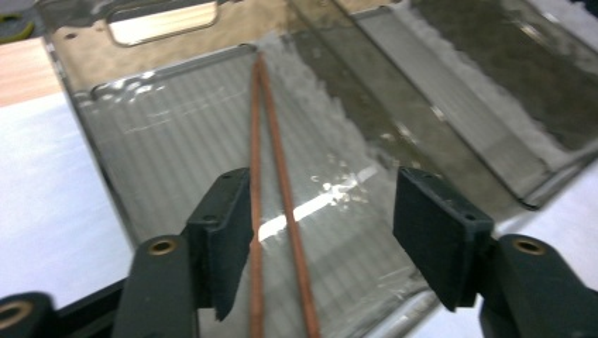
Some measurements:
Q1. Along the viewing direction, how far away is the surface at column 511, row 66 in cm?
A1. 28.4 cm

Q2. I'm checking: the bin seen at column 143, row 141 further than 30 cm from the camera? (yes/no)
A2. no

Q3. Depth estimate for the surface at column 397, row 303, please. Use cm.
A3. 20.6 cm

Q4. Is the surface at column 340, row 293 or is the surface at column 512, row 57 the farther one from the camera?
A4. the surface at column 512, row 57

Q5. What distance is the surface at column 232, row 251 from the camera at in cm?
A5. 7.6 cm

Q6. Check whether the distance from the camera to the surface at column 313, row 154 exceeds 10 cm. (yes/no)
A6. yes

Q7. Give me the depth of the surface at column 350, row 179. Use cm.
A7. 24.4 cm

